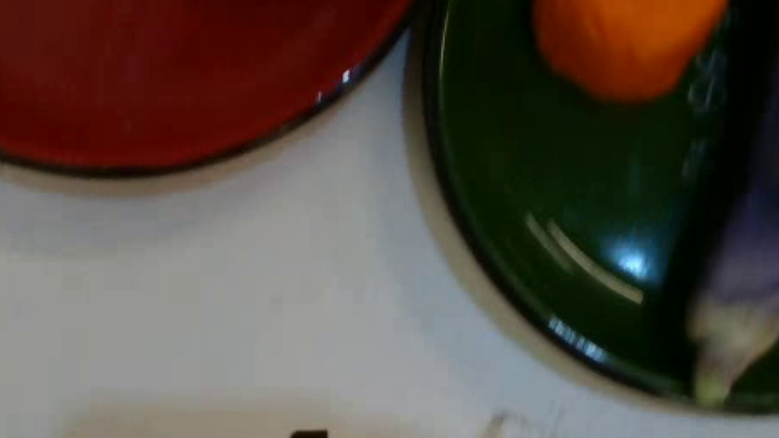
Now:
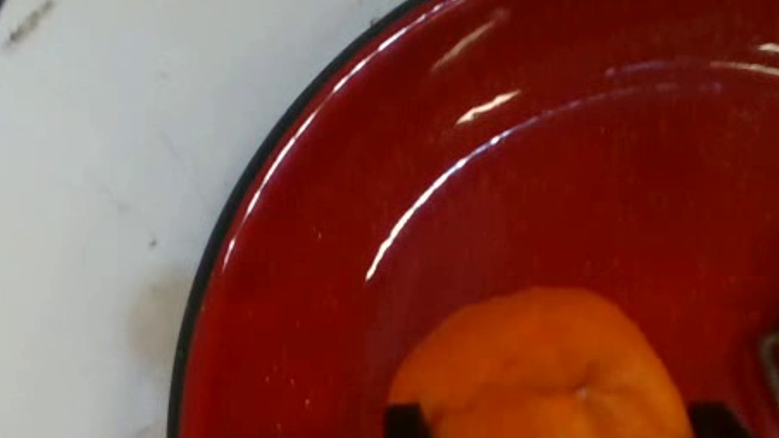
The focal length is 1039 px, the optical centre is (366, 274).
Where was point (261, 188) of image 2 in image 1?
out of view
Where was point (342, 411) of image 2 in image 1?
out of view
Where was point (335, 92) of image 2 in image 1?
out of view
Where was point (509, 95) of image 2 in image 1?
out of view
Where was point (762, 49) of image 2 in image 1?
out of view
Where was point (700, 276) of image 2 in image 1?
out of view
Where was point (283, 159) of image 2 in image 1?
out of view
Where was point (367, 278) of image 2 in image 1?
out of view
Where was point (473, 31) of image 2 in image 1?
out of view
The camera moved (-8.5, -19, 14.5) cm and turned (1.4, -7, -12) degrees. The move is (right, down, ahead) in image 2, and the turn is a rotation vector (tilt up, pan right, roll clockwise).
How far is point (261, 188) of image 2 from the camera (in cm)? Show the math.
In image 1: out of view, so can't triangulate
Depth by eye ≈ 25.1 cm
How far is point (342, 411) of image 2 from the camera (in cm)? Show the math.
In image 1: out of view, so can't triangulate
Depth by eye ≈ 26.9 cm
